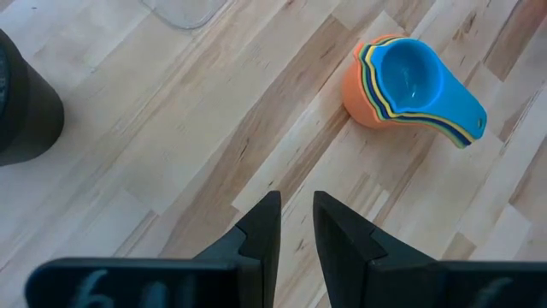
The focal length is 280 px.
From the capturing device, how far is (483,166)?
13.07 inches

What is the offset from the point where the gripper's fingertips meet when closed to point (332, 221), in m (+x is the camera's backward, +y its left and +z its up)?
(0.029, -0.006, 0.000)

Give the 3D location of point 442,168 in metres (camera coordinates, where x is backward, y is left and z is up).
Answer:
(-0.321, -0.195, -0.014)

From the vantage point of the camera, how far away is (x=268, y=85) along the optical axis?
11.32 inches

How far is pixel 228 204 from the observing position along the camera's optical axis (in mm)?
271

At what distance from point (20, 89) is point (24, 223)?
0.445ft

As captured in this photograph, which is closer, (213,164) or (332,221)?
(332,221)

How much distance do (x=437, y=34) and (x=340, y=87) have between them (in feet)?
0.485

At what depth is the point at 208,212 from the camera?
266mm

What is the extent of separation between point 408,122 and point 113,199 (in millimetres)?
280

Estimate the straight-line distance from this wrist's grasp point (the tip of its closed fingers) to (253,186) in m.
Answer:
0.170

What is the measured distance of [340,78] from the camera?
30.4 cm

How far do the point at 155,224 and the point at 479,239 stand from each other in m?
0.359

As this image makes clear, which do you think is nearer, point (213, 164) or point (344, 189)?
point (213, 164)

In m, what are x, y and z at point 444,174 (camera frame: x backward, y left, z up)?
(-0.320, -0.196, -0.021)

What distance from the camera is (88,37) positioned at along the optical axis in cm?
25.7

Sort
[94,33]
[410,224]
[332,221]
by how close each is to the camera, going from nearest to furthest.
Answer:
[332,221], [94,33], [410,224]

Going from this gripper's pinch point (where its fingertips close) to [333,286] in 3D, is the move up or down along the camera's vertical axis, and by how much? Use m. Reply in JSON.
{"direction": "down", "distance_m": 0.022}

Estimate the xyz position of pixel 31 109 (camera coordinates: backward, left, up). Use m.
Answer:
(-0.181, 0.161, 0.031)

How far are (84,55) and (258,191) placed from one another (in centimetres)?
20.7

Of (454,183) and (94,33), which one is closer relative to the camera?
(94,33)

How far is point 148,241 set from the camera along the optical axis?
0.833ft

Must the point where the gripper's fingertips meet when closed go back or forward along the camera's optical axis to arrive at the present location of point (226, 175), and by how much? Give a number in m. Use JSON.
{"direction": "forward", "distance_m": 0.163}

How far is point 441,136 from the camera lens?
1.062ft

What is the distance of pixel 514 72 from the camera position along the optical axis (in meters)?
0.352

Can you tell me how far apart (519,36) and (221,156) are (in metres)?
0.411

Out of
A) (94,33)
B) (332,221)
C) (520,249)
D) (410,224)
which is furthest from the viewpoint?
(520,249)
